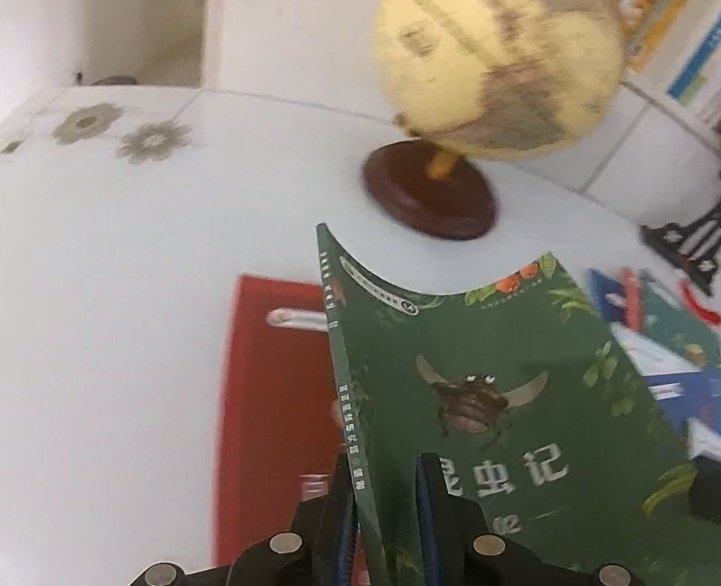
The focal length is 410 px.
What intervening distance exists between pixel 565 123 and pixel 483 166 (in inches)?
8.95

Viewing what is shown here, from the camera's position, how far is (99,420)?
0.20 m

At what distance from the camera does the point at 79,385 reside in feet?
0.70

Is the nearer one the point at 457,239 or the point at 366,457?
the point at 366,457

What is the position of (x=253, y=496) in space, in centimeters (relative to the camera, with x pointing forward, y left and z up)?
(18.5, 5.6, -10.1)

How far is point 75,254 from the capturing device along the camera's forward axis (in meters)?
0.27

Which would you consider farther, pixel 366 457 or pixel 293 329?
pixel 293 329

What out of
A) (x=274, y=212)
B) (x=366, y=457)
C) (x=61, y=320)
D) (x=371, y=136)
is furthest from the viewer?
(x=371, y=136)

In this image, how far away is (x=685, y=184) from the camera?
0.42 meters

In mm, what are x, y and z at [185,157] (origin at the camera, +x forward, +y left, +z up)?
(357, 168, 135)

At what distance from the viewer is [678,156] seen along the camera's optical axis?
1.311 ft

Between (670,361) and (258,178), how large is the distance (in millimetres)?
415

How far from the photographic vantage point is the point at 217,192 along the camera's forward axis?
1.100ft

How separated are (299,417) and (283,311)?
0.07 metres

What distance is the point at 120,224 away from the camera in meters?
0.29

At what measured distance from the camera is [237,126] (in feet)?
1.31

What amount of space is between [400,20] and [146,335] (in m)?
0.26

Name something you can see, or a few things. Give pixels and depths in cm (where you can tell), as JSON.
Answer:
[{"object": "yellow globe", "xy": [498, 48], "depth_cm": 19.7}, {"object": "green insect book", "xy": [498, 422]}, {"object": "white table", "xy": [56, 329], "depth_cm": 23.1}, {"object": "red book", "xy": [270, 422], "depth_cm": 21.1}]
